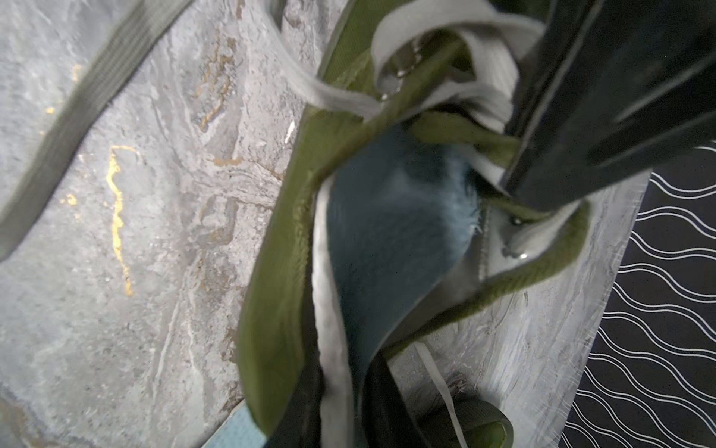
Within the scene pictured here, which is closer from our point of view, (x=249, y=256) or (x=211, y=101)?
(x=211, y=101)

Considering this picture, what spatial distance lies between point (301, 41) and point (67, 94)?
0.321 feet

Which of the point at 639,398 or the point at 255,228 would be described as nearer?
the point at 255,228

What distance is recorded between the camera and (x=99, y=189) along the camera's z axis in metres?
0.110

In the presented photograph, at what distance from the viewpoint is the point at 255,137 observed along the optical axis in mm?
128

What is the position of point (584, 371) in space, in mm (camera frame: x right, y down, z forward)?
(440, 262, 463)

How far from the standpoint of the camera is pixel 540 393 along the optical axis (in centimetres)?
39.5

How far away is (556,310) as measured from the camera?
33.2 cm

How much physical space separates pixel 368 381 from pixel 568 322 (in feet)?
1.415

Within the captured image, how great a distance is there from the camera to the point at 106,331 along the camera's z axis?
126mm

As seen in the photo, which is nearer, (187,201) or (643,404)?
(187,201)

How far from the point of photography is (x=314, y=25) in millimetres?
125

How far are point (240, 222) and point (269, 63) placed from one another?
0.077 meters

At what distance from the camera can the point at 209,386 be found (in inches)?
6.18

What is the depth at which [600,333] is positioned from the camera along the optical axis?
431mm

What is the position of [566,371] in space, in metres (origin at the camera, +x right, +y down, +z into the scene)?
(0.371, 0.239, 0.422)

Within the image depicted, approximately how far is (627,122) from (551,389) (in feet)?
1.761
